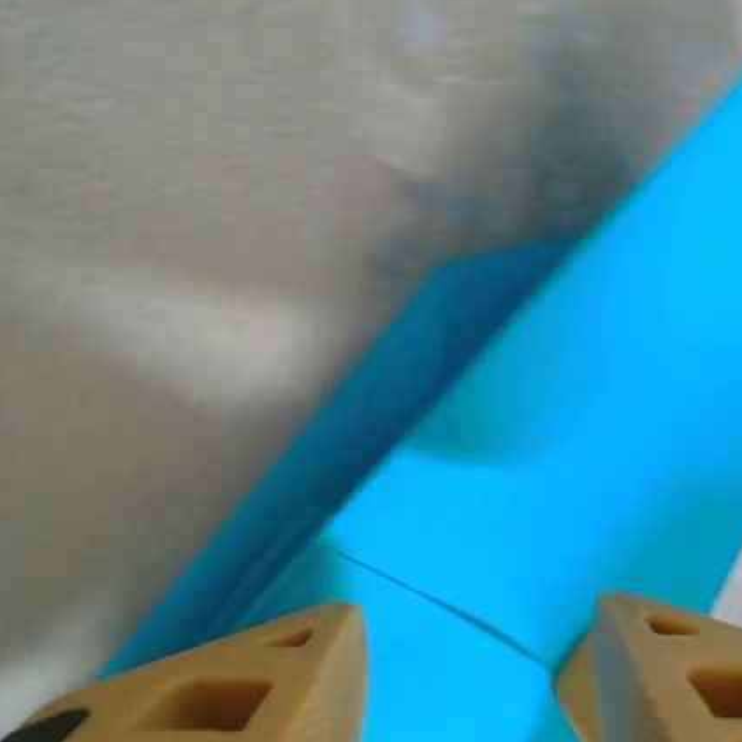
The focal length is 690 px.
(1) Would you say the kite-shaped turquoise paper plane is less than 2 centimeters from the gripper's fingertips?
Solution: no
